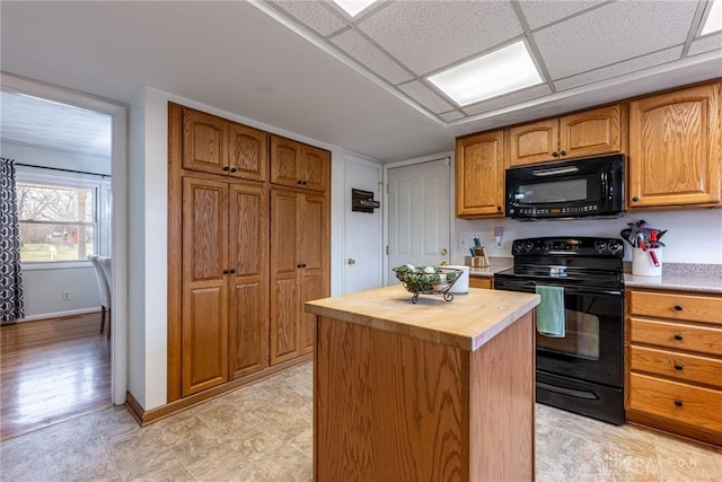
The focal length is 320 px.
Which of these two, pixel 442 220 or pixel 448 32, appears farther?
pixel 442 220

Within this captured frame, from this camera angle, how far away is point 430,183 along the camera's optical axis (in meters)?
3.73

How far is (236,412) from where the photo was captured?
223cm

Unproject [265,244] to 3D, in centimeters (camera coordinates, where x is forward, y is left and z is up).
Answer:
(277, 83, -3)

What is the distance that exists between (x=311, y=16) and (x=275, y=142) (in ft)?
4.87

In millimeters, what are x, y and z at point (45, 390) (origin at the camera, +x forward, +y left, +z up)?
(2488, 2460, -1162)

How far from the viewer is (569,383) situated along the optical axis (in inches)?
86.7

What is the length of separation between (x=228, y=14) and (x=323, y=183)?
194cm

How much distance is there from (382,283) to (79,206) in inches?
185

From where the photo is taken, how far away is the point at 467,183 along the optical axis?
2953 mm

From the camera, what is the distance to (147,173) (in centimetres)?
209

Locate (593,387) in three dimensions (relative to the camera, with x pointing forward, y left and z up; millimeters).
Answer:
(2111, -1542, -971)

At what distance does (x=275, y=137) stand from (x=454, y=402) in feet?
8.53

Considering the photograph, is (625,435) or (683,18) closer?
(683,18)

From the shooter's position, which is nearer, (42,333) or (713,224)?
(713,224)

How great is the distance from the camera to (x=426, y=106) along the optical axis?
248 centimetres

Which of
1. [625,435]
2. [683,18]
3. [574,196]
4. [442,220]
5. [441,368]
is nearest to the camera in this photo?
[441,368]

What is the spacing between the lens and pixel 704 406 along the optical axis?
179 cm

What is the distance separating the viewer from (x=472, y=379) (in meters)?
0.88

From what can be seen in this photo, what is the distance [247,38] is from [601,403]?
3.02m

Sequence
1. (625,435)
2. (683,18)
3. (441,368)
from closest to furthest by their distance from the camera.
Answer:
(441,368), (683,18), (625,435)

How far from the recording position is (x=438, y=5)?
140 cm

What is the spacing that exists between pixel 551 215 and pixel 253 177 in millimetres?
2421
